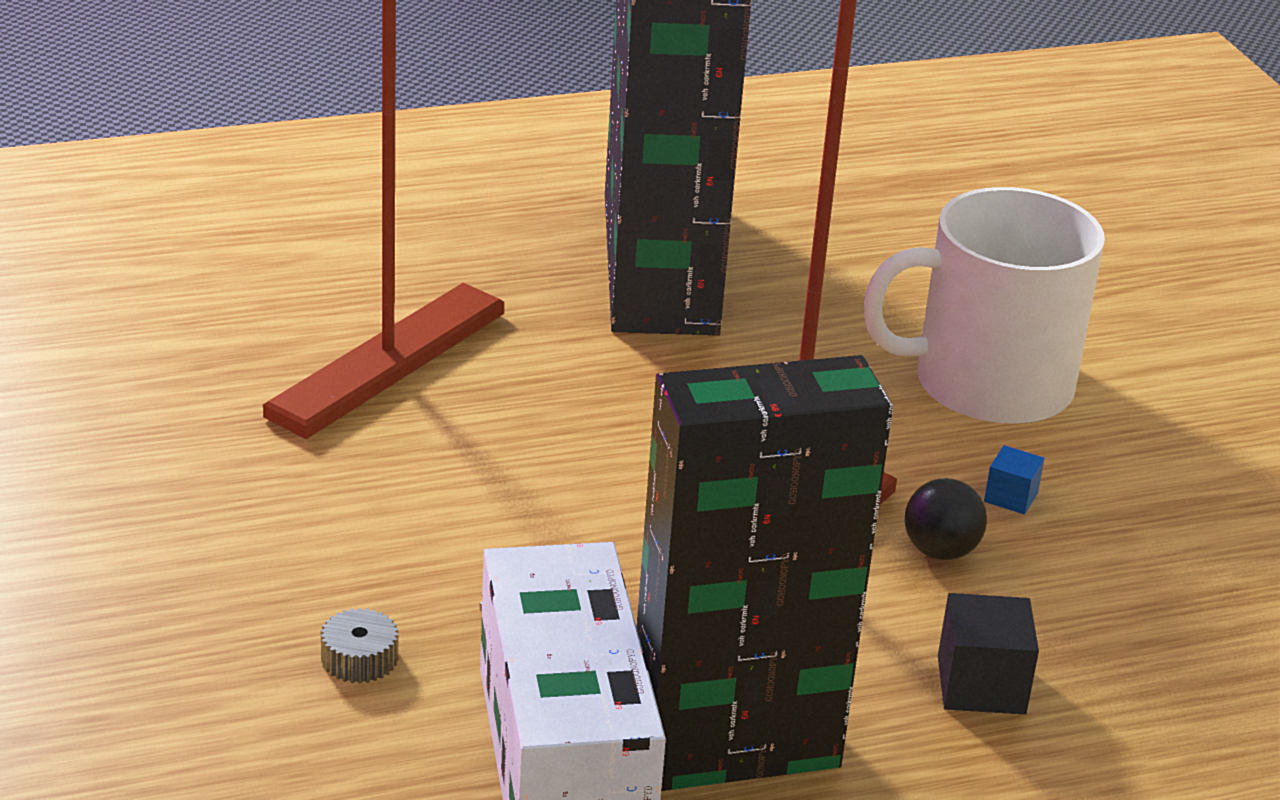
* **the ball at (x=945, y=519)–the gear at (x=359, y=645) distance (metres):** 0.29
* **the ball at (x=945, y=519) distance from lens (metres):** 1.16
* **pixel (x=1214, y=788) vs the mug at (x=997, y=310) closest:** pixel (x=1214, y=788)
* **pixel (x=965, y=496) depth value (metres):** 1.17
